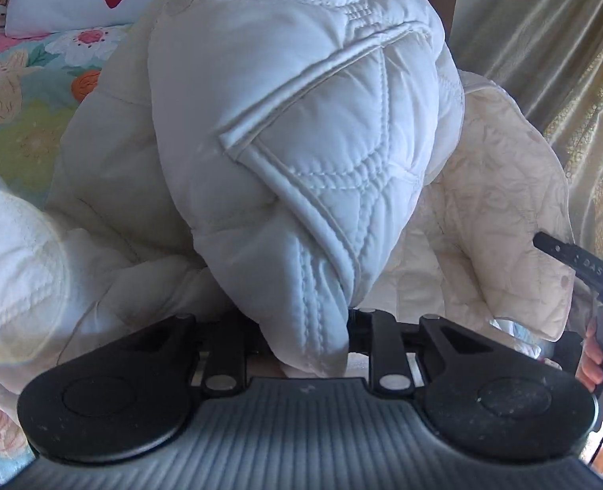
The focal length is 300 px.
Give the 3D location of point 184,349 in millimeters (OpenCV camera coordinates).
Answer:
(-33, 30, 77)

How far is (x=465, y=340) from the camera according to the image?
0.08 meters

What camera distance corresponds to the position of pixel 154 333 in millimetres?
81

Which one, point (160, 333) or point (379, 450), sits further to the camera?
point (160, 333)

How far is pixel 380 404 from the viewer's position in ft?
0.18

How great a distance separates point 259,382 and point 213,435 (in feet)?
0.06

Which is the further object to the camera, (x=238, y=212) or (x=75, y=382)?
(x=238, y=212)

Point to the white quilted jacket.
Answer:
(302,150)

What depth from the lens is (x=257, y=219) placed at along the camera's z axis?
0.270 feet

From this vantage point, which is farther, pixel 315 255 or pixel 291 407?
pixel 315 255

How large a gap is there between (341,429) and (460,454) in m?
0.02

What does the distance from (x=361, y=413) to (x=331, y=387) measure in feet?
0.03

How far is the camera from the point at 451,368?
0.06 metres

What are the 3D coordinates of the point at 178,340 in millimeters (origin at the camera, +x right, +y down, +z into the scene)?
(-35, 27, 77)

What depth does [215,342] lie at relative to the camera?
8.0 cm

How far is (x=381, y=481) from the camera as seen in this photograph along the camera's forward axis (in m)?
0.04

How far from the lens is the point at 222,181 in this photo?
8.0cm

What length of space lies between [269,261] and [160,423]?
5.0 cm
